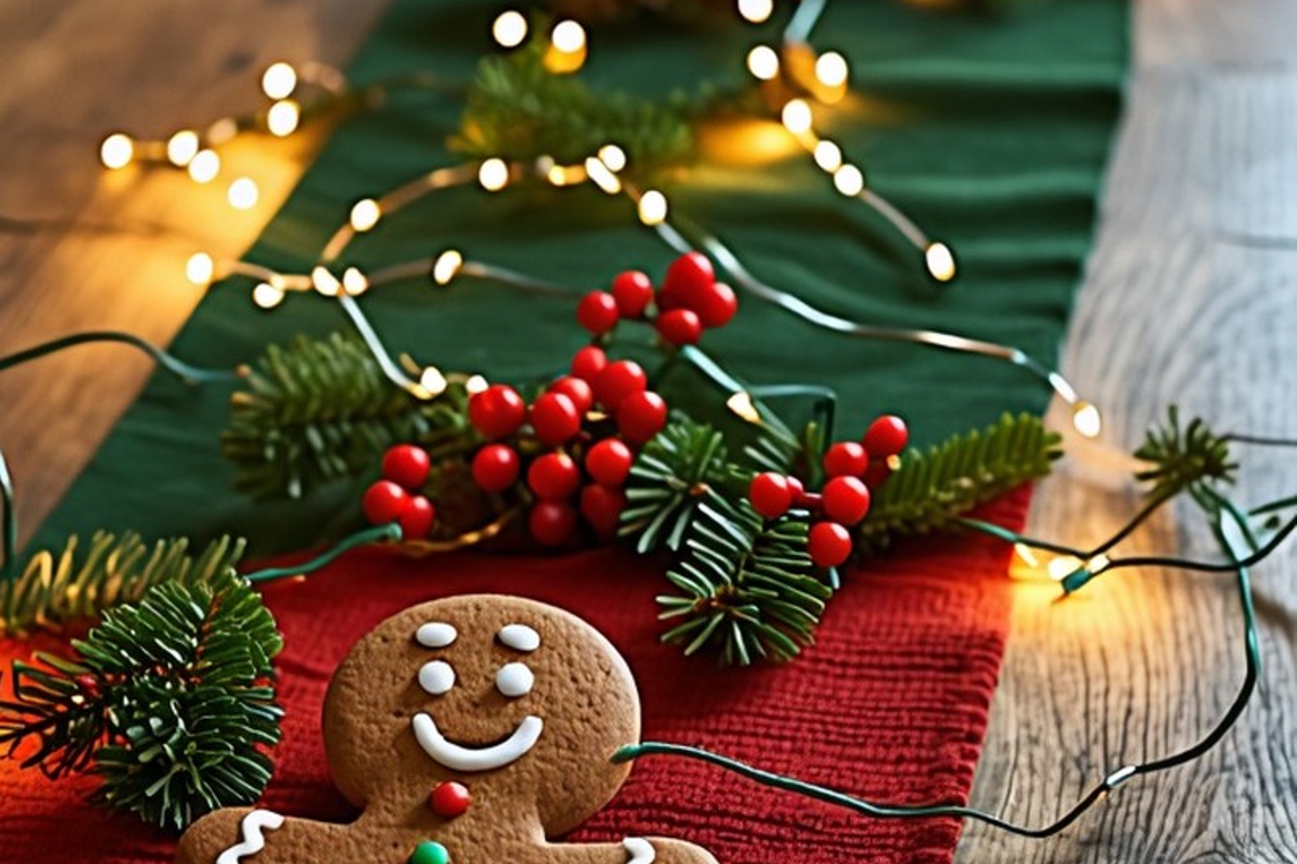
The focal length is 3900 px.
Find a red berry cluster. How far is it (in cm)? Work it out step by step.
Position in the image: (568, 442)
Endpoints: (490, 495), (646, 379)
Size in pixels = sqrt((646 - 490)^2 + (495 - 379)^2) = 194 px
Actual size: about 4.8 cm
Distance = focal length * actual size / size in pixels = 3900 * 4.8 / 194 = 96.5 cm
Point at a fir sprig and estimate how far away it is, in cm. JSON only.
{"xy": [156, 703], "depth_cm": 87.8}
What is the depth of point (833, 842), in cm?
86.5
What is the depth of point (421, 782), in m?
0.847
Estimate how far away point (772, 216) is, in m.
1.100
